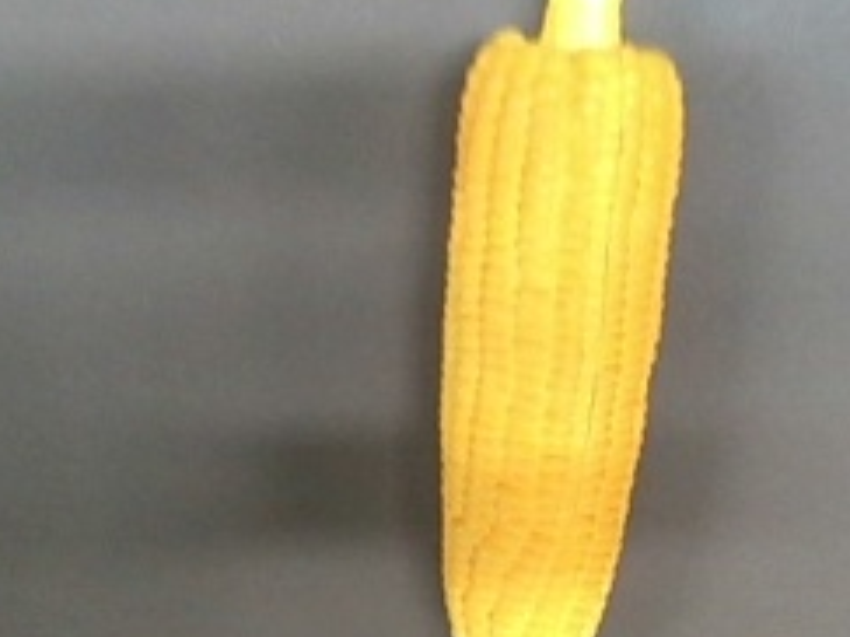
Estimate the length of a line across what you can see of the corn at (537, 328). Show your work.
True span ≈ 4.9 cm
Edges: (444, 320), (660, 340)
Apparent span = √((660 − 444)² + (340 − 320)²) = 217 px
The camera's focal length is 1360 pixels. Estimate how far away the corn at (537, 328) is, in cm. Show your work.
Distance = focal length × true span ÷ apparent span = 1360 × 4.9 ÷ 217 = 30.7 cm
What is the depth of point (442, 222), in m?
0.332
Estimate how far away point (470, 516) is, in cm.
31.4
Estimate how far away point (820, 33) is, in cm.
31.7
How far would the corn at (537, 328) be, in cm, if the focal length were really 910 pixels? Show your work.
Distance = focal length × true span ÷ apparent span = 910 × 4.9 ÷ 217 = 20.5 cm
